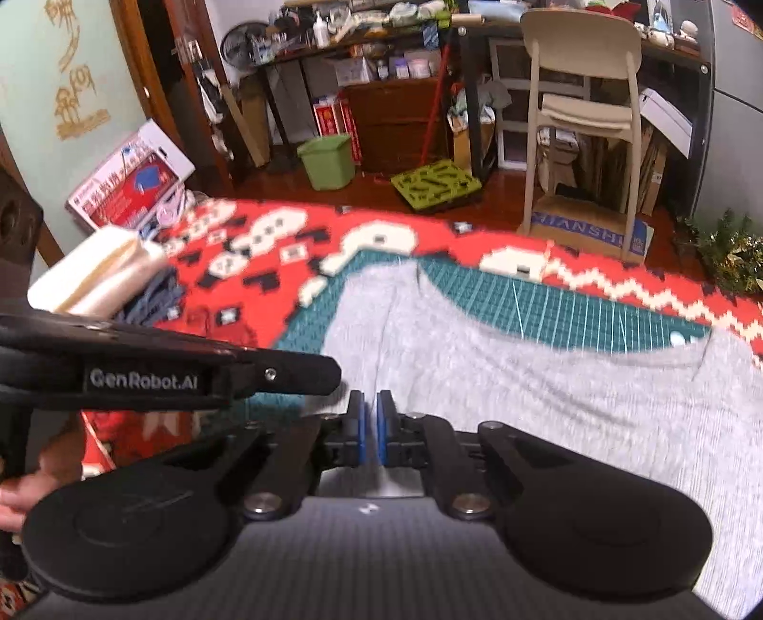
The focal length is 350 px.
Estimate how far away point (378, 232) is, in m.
0.323
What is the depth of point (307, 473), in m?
0.072
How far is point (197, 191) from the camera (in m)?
1.439
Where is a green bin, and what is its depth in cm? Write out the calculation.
Position in the image: (327, 158)
Edge pixels: (304, 166), (352, 159)
Apparent size = √((352 − 304)² + (166 − 159)²) = 49 px
Physical size ≈ 22.7 cm
Depth = focal length × physical size / apparent size = 350 × 22.7 / 49 = 162.1 cm
